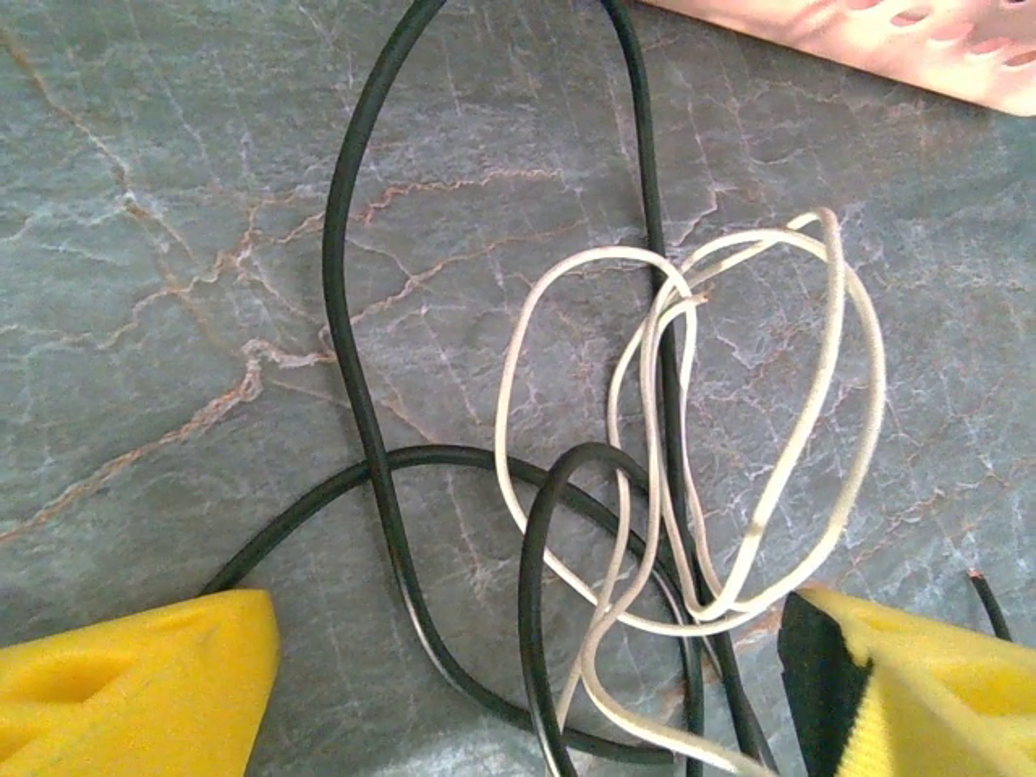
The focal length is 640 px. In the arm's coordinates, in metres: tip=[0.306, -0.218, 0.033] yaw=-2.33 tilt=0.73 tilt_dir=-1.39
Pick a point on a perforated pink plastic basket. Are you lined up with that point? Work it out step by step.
Perforated pink plastic basket: pixel (968, 49)
Where the gripper would land, going straight down: (464, 600)
Offset right in the image ~ 0.122 m
Offset up in the image ~ 0.123 m
Image right, in the arm's axes = (cos(yaw), sin(yaw)) = (cos(-2.33), sin(-2.33)) = (-0.688, -0.725)
Image up, in the arm's axes = (-sin(yaw), cos(yaw)) = (0.725, -0.688)
Move = offset right * image right + offset up * image up = 0.122 * (-0.688, -0.725) + 0.123 * (0.725, -0.688) = (0.005, -0.173) m
Target = tip + move = (0.306, -0.218) + (0.005, -0.173) = (0.311, -0.391) m
Distance to move = sqrt(0.005**2 + (-0.173)**2) = 0.173 m
Lined up (within 0.02 m)? 0.173 >= 0.02, so no
